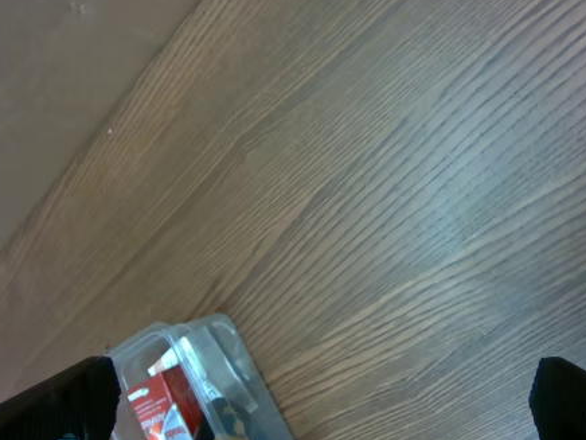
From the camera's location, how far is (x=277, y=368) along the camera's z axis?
0.468 meters

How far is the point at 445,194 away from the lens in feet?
1.223

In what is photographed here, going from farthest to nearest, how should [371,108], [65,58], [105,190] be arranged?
[105,190], [65,58], [371,108]

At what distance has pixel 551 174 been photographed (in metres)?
0.333

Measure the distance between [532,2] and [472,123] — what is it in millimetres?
102

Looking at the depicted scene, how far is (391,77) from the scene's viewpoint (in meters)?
0.389

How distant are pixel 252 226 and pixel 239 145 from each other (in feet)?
0.286

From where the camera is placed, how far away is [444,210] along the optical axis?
1.228ft

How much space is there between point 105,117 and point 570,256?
1.759ft

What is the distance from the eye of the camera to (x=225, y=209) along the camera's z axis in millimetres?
486

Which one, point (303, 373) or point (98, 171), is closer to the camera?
point (303, 373)

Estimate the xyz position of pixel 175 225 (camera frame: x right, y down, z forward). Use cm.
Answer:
(-13.7, 0.7, 52.2)

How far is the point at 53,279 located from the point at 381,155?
19.99 inches

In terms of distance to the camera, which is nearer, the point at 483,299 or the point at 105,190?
the point at 483,299

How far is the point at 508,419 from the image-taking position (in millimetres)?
360

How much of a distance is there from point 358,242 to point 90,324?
16.01 inches

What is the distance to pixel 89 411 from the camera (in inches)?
3.45

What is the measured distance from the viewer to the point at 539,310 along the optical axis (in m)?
0.343

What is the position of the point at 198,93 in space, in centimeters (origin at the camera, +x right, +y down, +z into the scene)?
(-10.5, -14.1, 49.3)

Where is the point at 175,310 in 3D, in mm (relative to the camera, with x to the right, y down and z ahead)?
(-140, 108, 531)

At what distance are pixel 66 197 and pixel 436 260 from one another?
0.498 meters

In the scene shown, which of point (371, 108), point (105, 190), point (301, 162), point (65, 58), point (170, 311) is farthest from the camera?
point (105, 190)

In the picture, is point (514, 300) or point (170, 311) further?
point (170, 311)
